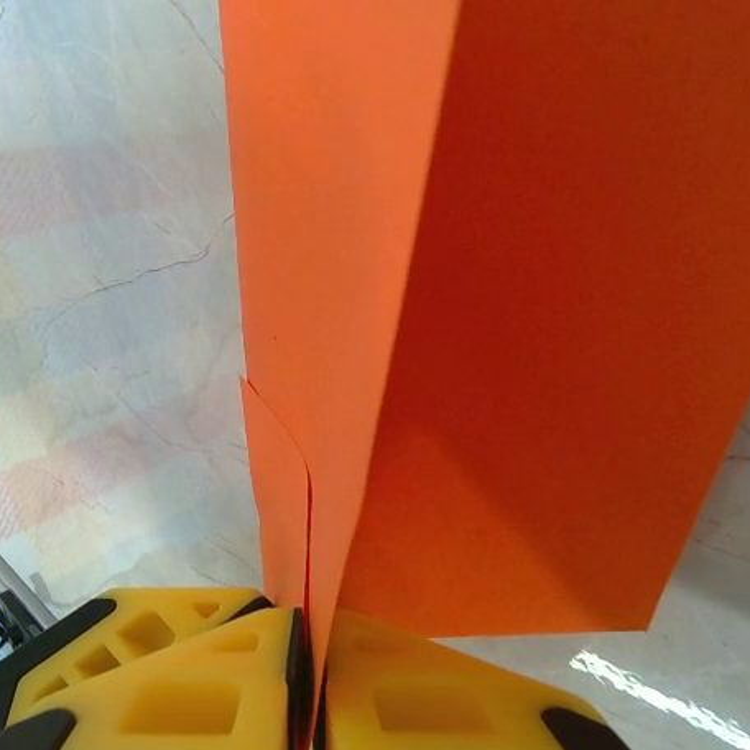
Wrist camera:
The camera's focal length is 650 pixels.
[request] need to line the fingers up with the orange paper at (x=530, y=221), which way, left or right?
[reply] right
